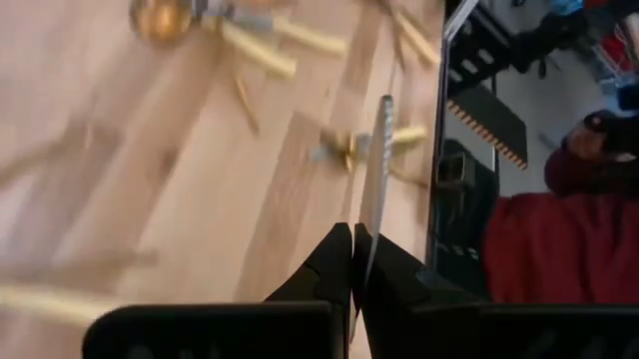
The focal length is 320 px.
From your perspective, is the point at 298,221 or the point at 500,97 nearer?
the point at 298,221

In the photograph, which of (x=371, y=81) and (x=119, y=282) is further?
(x=371, y=81)

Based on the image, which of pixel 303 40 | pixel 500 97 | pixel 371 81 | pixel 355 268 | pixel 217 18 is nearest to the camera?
pixel 355 268

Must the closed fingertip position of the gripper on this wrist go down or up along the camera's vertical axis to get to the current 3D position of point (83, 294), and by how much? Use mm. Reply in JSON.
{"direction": "down", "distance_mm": 60}

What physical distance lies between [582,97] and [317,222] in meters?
3.628

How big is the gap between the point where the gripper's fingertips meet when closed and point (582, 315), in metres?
0.077

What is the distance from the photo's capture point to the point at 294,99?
14.72 inches

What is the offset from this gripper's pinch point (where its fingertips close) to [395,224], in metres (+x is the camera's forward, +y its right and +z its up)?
(0.301, 0.083, -0.035)

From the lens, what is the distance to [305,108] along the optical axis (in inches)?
14.93

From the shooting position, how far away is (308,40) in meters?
0.411

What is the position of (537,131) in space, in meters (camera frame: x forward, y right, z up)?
(2.238, 1.501, 0.359)

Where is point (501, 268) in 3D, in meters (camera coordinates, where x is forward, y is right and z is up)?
(0.606, 0.338, -0.163)

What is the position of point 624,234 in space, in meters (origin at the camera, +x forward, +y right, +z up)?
(0.530, 0.499, -0.087)

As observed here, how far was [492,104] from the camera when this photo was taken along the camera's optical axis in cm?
204.9

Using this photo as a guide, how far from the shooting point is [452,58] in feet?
2.420

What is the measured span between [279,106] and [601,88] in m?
4.058

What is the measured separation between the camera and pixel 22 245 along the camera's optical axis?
0.705 feet

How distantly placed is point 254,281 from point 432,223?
0.266 metres

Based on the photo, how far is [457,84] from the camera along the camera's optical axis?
0.797 meters

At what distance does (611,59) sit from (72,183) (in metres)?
3.888

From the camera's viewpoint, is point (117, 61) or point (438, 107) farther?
point (438, 107)

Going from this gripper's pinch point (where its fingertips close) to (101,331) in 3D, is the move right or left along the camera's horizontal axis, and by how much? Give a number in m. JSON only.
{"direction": "left", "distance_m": 0.035}

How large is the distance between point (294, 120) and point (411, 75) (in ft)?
0.823

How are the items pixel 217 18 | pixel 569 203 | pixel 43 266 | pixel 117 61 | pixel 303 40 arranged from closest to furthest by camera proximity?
1. pixel 43 266
2. pixel 117 61
3. pixel 217 18
4. pixel 303 40
5. pixel 569 203

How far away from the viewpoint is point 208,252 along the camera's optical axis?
0.916 ft

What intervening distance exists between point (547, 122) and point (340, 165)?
2.614 metres

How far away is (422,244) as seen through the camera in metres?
0.427
